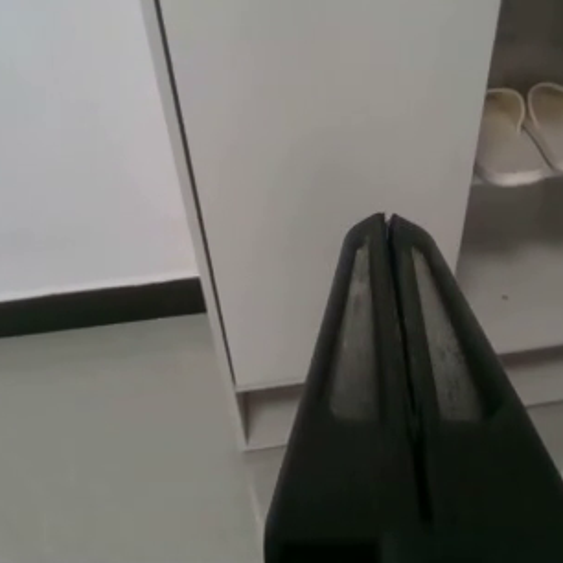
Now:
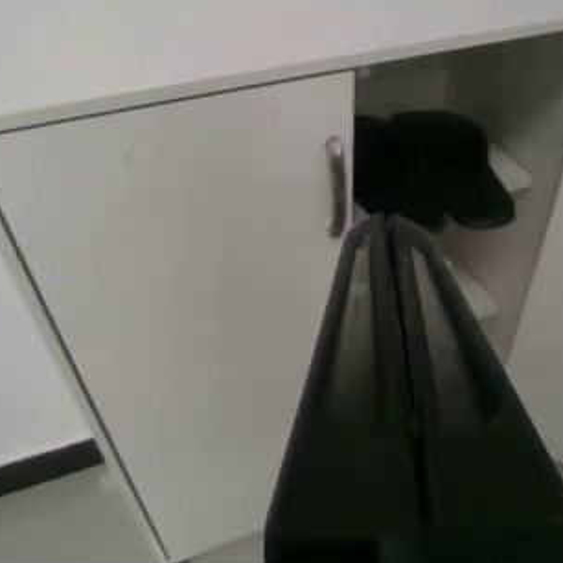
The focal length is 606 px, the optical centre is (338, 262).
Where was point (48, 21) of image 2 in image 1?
out of view
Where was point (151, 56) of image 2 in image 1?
out of view
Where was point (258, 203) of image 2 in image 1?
out of view
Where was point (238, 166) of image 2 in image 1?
out of view
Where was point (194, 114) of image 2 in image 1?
out of view
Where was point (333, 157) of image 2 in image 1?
out of view
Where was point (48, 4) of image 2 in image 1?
out of view
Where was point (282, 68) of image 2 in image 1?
out of view
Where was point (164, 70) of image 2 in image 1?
out of view
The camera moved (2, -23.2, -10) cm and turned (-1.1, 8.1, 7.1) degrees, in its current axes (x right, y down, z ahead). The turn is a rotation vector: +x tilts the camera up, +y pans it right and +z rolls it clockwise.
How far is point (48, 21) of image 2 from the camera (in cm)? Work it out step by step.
Match in image 1: out of view, so can't triangulate
Estimated depth ≈ 44.6 cm
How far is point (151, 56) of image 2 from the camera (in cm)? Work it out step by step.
Match in image 1: out of view, so can't triangulate
Estimated depth ≈ 39.7 cm
